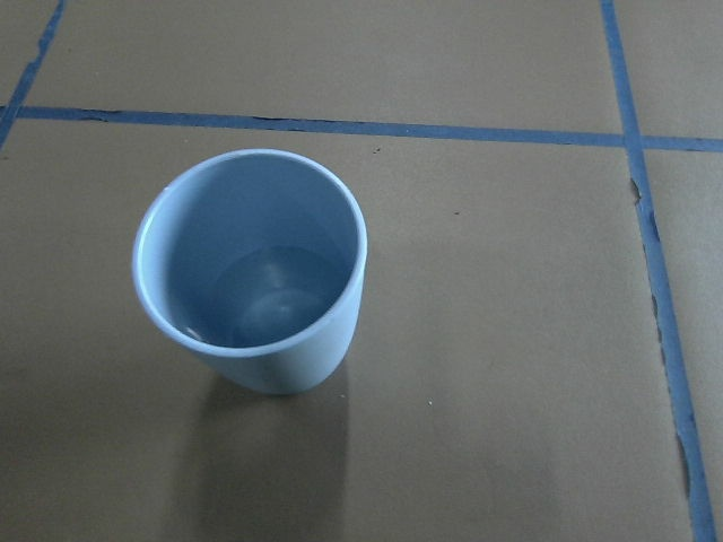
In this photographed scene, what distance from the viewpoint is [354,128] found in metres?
0.33

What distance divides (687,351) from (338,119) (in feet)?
0.78

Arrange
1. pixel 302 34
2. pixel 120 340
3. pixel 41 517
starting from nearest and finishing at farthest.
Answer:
pixel 41 517, pixel 120 340, pixel 302 34

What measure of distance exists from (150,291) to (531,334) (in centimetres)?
18.7

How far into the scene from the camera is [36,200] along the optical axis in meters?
0.31

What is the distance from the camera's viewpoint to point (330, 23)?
376mm

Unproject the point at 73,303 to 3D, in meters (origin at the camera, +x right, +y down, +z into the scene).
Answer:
(-0.155, 0.018, 0.281)

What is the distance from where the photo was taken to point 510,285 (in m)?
0.28

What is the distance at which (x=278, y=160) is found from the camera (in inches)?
7.62

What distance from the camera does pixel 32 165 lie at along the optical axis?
32.2 cm

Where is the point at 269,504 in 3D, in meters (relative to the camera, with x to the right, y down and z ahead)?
(-0.042, 0.107, 0.237)

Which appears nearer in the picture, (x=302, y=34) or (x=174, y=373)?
(x=174, y=373)

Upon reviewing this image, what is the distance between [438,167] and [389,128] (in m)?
0.04

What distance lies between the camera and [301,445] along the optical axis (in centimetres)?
24.8

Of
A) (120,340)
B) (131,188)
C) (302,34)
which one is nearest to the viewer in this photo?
(120,340)

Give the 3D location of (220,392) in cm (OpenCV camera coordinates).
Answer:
(-7.0, 6.1, 25.9)

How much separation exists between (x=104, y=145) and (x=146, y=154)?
0.094 feet

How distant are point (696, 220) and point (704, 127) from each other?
74 millimetres

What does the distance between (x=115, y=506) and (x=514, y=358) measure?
0.20 metres

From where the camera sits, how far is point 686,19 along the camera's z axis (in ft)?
1.23

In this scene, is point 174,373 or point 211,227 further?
point 174,373

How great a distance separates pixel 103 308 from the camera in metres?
0.28

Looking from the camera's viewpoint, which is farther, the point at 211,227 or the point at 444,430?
the point at 444,430
